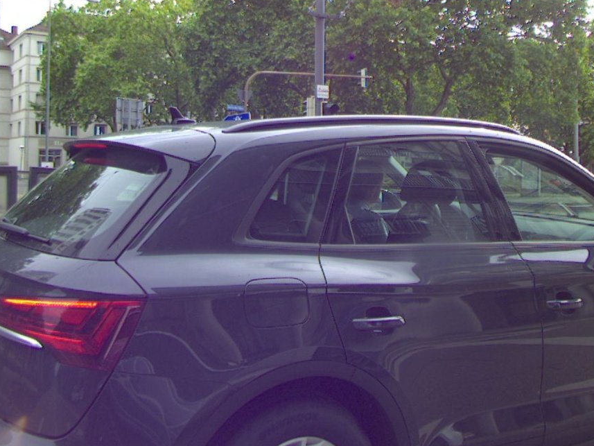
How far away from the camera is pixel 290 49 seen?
41022mm

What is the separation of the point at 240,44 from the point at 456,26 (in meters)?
14.3

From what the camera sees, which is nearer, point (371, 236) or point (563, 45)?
point (371, 236)

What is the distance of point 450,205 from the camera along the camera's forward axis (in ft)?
9.22

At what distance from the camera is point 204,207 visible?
2223 millimetres

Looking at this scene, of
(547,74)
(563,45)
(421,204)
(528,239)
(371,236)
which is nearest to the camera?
(528,239)

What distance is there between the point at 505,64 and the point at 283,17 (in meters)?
14.3

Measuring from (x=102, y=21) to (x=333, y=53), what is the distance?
3207cm

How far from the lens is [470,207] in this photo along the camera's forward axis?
2.73 m

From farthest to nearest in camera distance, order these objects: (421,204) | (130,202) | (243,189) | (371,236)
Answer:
(371,236) → (421,204) → (243,189) → (130,202)

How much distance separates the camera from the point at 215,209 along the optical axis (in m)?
2.19

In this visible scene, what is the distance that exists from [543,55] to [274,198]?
42.4 metres

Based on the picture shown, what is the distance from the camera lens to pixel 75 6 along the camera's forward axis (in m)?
63.4

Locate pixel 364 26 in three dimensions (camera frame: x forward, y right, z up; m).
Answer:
(35.70, 3.56, 10.00)

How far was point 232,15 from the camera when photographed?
147ft

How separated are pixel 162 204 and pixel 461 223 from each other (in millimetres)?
1234

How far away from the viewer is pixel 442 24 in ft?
119

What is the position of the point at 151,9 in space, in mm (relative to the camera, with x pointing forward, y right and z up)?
(49639, -10984, 15406)

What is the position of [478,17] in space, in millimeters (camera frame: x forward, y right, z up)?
(36716, 9817, 10687)

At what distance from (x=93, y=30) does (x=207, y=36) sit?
22.3 m

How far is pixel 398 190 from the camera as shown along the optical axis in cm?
298

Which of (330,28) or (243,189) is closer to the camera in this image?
(243,189)

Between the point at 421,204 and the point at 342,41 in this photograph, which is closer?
the point at 421,204
